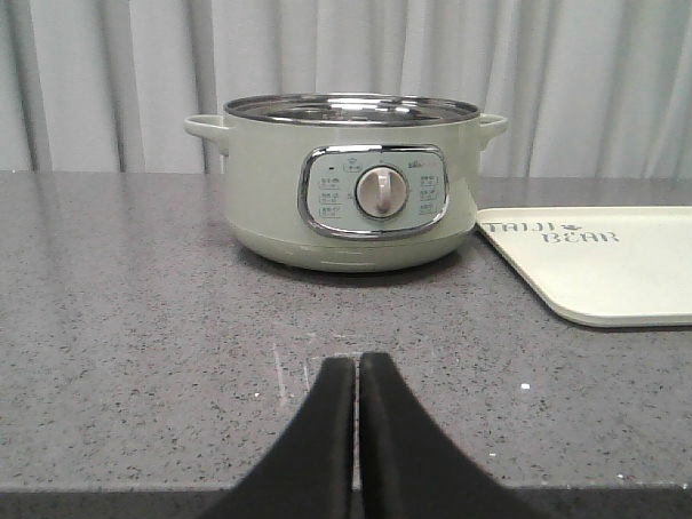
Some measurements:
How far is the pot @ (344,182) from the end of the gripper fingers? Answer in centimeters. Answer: 32.1cm
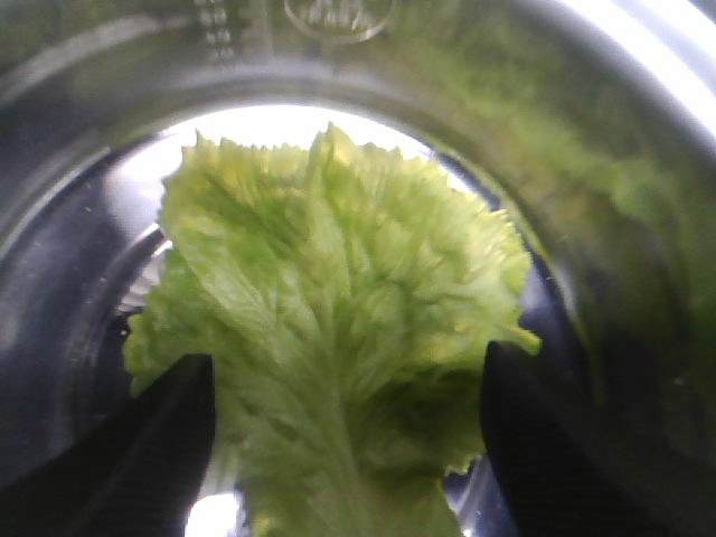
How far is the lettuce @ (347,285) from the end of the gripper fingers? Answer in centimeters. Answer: 2.1cm
